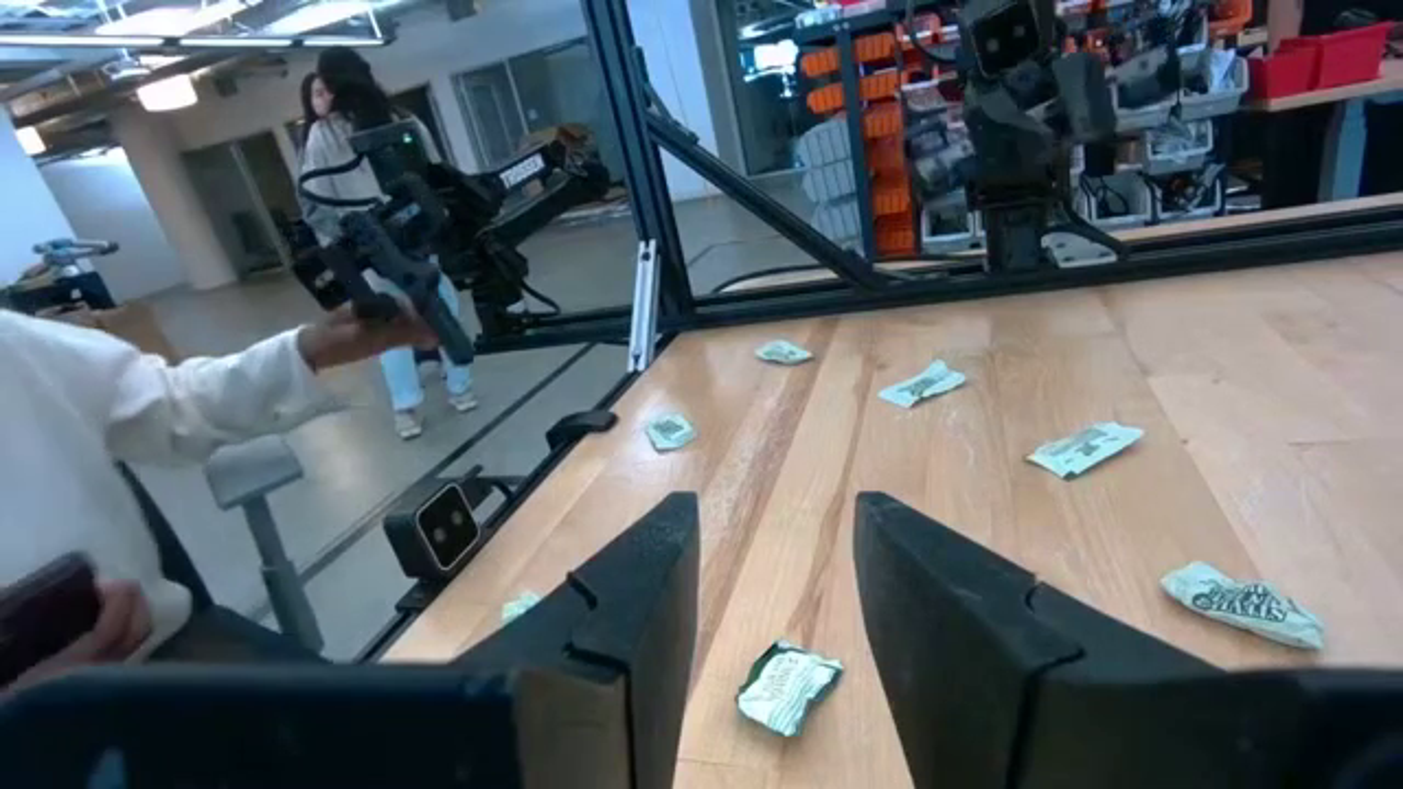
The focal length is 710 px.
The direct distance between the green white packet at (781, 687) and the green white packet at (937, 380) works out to 31.1 centimetres.
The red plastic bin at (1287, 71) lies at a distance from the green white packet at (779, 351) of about 191.1 centimetres.
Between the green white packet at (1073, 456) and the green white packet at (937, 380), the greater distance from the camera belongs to the green white packet at (937, 380).
